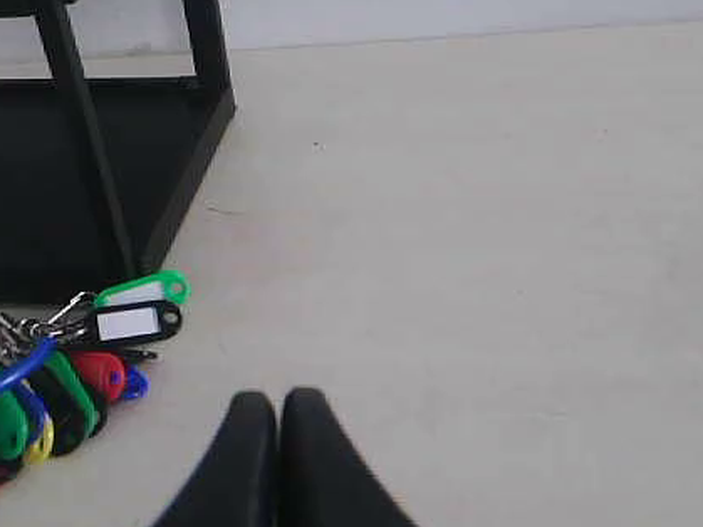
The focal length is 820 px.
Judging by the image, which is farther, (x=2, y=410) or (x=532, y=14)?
(x=532, y=14)

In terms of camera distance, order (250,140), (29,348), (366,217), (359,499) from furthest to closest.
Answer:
(250,140) → (366,217) → (29,348) → (359,499)

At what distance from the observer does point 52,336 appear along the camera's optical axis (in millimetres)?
375

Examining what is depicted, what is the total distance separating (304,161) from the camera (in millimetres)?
529

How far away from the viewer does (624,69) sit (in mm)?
598

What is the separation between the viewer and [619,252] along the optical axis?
0.43 m

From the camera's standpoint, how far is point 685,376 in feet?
1.19

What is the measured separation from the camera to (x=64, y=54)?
13.15 inches

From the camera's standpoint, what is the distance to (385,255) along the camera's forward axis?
1.457ft

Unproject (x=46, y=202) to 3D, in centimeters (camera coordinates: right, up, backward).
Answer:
(-18.3, 3.7, -48.2)

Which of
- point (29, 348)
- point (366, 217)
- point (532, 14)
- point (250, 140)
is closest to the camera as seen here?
point (29, 348)

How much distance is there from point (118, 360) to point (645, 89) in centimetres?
40.0

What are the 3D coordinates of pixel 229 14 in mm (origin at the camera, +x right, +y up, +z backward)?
(-100, 205, -666)

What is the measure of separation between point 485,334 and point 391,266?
0.226 ft

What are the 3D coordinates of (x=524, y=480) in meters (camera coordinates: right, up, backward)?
(0.065, -0.082, -0.325)

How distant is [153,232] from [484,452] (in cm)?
20.9

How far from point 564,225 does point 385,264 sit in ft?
0.33

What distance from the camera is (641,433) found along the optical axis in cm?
34.0

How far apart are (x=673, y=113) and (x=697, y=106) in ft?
0.06

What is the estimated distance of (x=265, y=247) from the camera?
457mm

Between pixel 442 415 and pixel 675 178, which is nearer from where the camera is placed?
pixel 442 415

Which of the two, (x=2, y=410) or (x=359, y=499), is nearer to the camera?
(x=359, y=499)

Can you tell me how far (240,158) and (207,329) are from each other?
0.554ft
